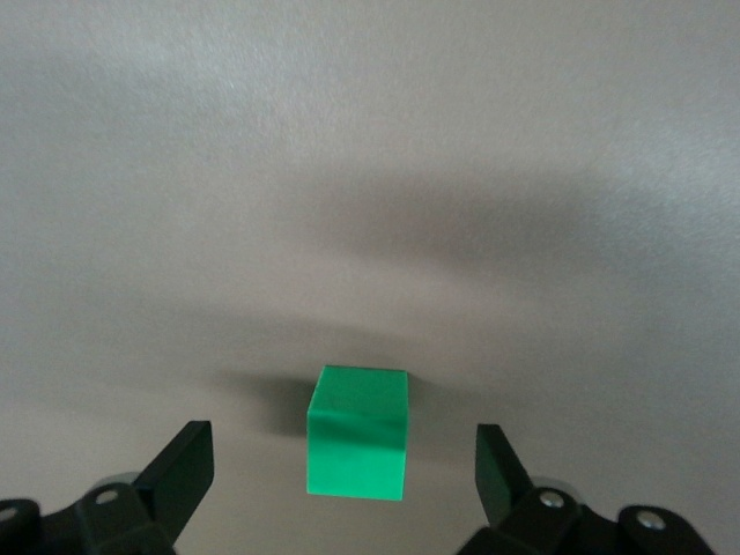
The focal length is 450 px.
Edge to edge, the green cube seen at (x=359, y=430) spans 1.3 inches.
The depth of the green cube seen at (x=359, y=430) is 5.9 inches.
